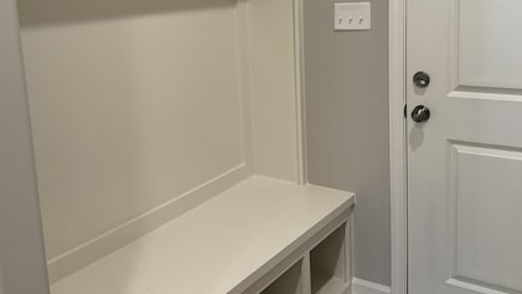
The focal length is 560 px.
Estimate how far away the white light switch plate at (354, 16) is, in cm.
227.0
